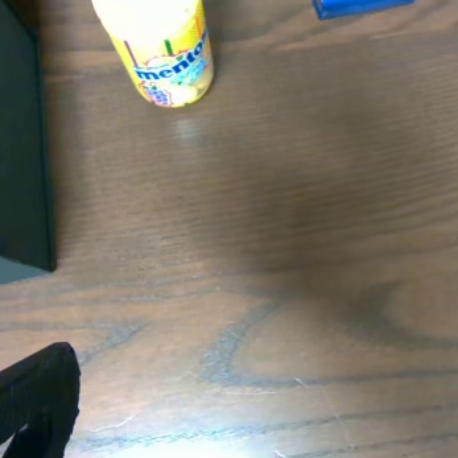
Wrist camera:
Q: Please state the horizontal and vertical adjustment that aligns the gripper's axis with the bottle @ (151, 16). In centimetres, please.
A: Left: 6.8 centimetres; up: 7.5 centimetres.
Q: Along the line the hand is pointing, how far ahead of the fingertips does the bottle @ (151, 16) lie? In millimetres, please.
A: About 169 millimetres.
